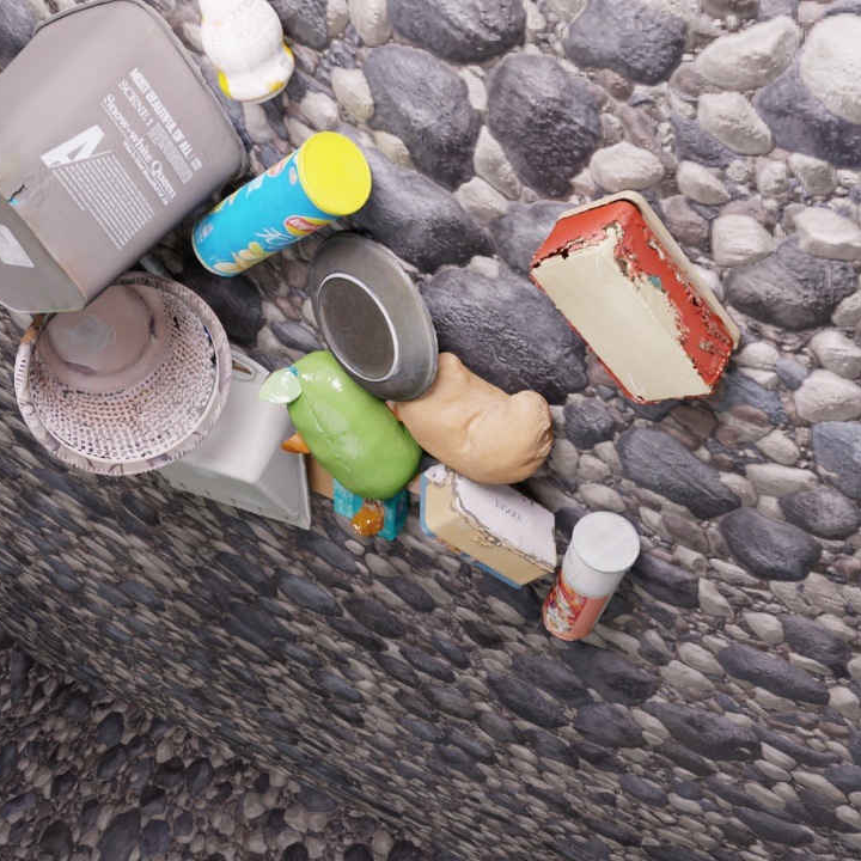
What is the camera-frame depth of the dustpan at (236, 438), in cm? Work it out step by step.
Edges: (187, 452), (310, 525)
Physical span across the view ≈ 18.2 cm
Span in the image = √((310 − 187)² + (525 − 452)²) = 143 px
Focal length ≈ 1100 px
Depth = focal length × physical span ÷ span in the image = 1100 × 18.2 ÷ 143 = 140.0 cm
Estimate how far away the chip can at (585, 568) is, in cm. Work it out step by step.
Edges: (618, 514), (557, 637)
Physical span across the view ≈ 15.8 cm
Span in the image = √((618 − 557)² + (637 − 514)²) = 137 px
Depth = focal length × physical span ÷ span in the image = 1100 × 15.8 ÷ 137 = 126.9 cm
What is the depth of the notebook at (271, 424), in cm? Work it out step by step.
Edges: (234, 347), (320, 496)
Physical span across the view ≈ 21.8 cm
Span in the image = √((320 − 234)² + (496 − 347)²) = 172 px
Depth = focal length × physical span ÷ span in the image = 1100 × 21.8 ÷ 172 = 139.4 cm
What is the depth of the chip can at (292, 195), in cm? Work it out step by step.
Edges: (199, 261), (362, 151)
Physical span across the view ≈ 17.9 cm
Span in the image = √((362 − 199)² + (261 − 151)²) = 197 px
Depth = focal length × physical span ÷ span in the image = 1100 × 17.9 ÷ 197 = 99.9 cm
